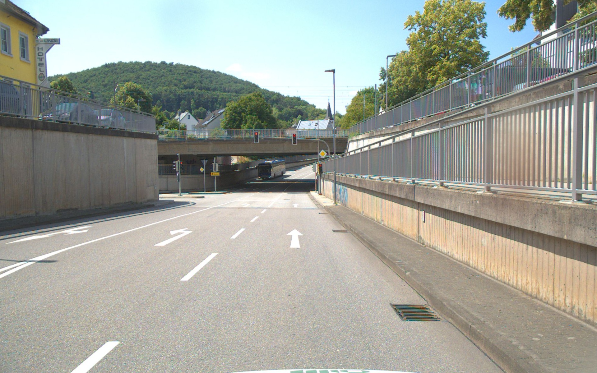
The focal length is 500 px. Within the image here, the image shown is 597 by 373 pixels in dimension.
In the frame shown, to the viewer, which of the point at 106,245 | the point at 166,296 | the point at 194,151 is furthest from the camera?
the point at 194,151

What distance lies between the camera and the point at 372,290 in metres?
7.20

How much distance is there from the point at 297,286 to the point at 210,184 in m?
66.2

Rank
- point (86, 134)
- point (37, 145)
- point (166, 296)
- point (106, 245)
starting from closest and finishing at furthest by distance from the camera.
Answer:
point (166, 296), point (106, 245), point (37, 145), point (86, 134)

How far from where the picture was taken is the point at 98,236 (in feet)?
45.2

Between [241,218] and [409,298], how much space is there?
15.0m

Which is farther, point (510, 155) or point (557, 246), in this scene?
point (510, 155)

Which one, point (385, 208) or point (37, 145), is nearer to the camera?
point (385, 208)

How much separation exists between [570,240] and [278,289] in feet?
12.4

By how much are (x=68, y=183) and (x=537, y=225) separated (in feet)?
66.5

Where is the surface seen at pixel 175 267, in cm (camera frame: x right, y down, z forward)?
(-227, 142, 893)

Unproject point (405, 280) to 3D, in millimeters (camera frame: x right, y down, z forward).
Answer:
(1614, 1459, 7907)

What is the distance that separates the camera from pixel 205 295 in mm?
6800

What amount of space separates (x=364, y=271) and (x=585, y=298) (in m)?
4.07

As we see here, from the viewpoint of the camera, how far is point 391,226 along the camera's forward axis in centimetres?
1508

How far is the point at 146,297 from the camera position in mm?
6588

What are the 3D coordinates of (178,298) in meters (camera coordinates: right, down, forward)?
(-1.64, 1.43, 6.56)

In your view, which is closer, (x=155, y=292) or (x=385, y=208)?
(x=155, y=292)

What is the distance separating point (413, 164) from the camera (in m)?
12.5

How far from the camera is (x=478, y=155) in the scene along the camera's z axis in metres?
8.11

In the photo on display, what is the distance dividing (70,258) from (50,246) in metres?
2.04

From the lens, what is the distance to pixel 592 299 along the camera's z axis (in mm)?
4896

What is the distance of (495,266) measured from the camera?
7.27 meters
